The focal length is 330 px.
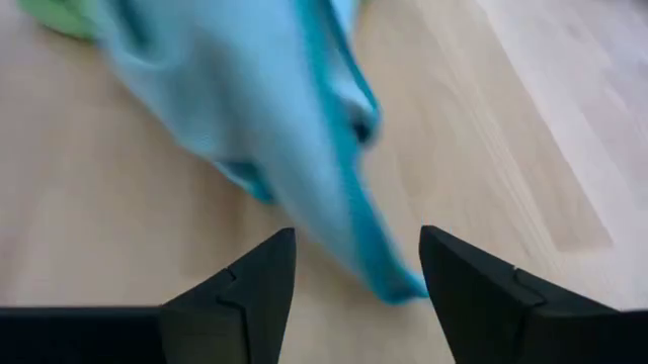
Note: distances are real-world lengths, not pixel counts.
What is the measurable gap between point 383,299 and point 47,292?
0.469 feet

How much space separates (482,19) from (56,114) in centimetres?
35.9

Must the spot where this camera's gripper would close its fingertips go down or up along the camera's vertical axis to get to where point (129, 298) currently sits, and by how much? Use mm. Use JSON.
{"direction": "down", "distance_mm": 31}

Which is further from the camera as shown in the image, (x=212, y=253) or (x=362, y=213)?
(x=212, y=253)

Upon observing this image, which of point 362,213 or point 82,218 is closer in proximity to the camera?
point 362,213

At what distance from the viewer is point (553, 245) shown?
203mm

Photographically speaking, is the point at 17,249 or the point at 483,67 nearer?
the point at 17,249

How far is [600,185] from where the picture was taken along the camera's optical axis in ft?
0.789

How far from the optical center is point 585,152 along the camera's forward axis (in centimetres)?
25.6

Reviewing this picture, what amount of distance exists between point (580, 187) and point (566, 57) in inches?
6.59

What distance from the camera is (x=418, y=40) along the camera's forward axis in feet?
0.925

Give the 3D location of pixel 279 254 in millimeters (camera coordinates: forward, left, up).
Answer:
(83, 12, -18)

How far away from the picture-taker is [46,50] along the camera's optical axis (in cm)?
19.2

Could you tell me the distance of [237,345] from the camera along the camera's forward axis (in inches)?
2.20

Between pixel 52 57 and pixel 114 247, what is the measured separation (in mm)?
130

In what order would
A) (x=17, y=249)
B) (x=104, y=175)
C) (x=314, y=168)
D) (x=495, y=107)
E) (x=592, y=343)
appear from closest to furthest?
(x=592, y=343) → (x=314, y=168) → (x=17, y=249) → (x=104, y=175) → (x=495, y=107)

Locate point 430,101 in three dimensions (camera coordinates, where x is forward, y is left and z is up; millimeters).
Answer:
(245, -79, 62)

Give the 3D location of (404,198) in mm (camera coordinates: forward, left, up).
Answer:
(196, -47, -9)

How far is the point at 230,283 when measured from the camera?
0.066m

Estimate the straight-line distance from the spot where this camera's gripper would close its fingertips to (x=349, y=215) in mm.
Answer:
11

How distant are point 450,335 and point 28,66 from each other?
248 mm

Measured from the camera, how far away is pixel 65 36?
0.657ft

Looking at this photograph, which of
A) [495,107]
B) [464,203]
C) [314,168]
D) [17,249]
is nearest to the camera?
[314,168]

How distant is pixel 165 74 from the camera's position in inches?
4.57

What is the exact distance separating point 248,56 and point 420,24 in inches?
9.61

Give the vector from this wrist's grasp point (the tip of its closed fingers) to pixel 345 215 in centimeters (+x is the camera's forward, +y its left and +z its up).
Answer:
(0.7, 0.4, 0.7)

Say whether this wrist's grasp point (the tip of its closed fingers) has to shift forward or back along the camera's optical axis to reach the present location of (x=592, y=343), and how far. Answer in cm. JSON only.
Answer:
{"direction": "back", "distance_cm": 6.4}
